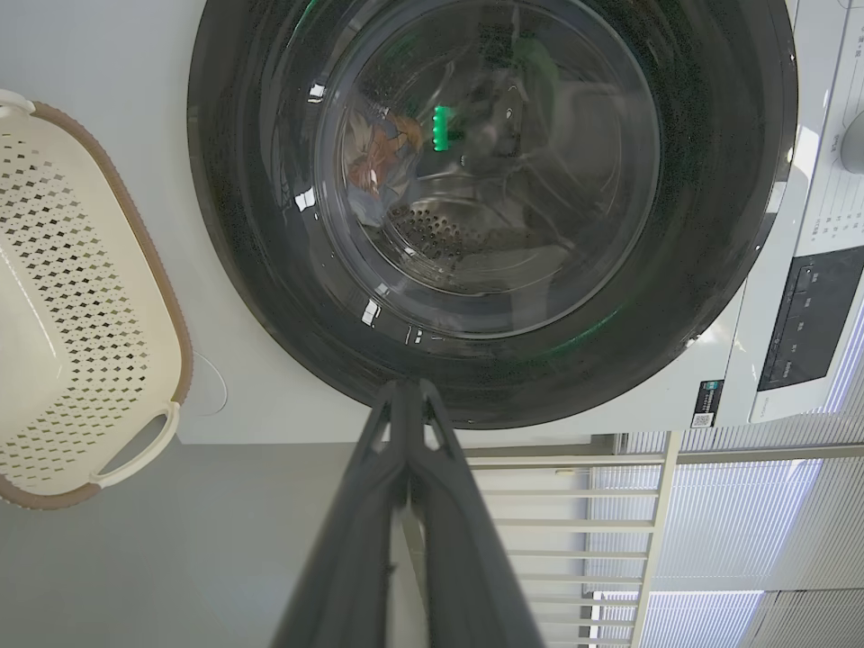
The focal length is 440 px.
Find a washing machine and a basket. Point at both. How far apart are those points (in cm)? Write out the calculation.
Washing machine: pixel (534, 201), depth: about 41.7 cm
Basket: pixel (18, 349), depth: about 41.4 cm
Gap across the image: about 52.1 cm
Depth gap = 41.7 - 41.4 = 0.3 cm
Distance = sqrt(gap across the image^2 + depth gap^2) = sqrt(52.1^2 + 0.3^2) = 52.1 cm
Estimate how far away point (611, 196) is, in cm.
38.2
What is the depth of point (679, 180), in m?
0.347
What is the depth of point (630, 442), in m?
1.475
